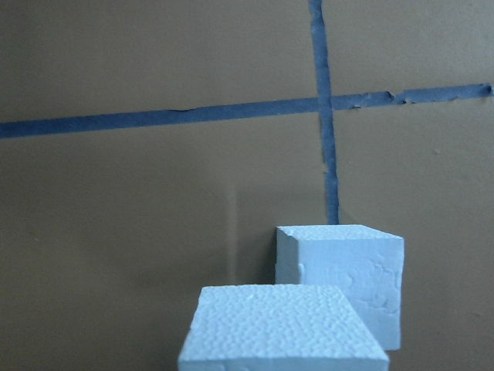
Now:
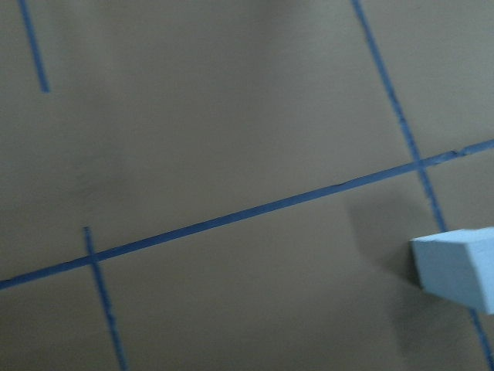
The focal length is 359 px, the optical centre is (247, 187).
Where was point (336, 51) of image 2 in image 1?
out of view
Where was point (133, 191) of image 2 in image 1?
out of view
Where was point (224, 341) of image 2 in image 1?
out of view
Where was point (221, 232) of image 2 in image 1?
out of view
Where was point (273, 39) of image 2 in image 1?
out of view
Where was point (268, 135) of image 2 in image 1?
out of view
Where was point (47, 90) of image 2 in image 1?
out of view
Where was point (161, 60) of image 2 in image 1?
out of view
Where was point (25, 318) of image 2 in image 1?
out of view
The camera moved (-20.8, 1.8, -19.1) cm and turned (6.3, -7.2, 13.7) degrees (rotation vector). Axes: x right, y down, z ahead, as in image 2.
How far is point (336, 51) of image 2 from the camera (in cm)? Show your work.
Match in image 1: out of view, so can't triangulate
Estimated depth ≈ 44.4 cm
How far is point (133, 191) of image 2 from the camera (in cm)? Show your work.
Match in image 1: out of view, so can't triangulate
Estimated depth ≈ 43.0 cm
